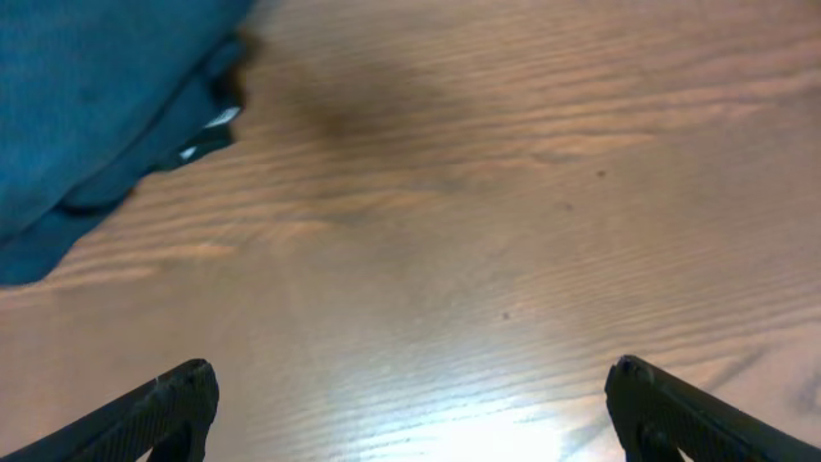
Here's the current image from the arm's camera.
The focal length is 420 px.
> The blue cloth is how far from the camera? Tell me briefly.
The camera is 0.223 metres from the blue cloth.
